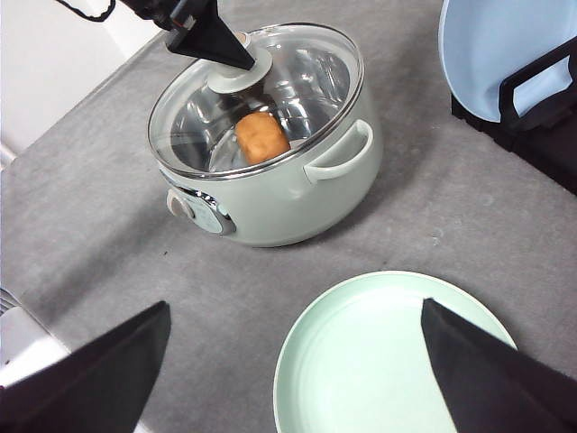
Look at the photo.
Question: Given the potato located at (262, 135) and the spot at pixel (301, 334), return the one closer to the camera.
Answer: spot at pixel (301, 334)

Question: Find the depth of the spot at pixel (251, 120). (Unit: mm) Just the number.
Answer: 472

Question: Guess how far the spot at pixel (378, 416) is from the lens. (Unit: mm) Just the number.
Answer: 335

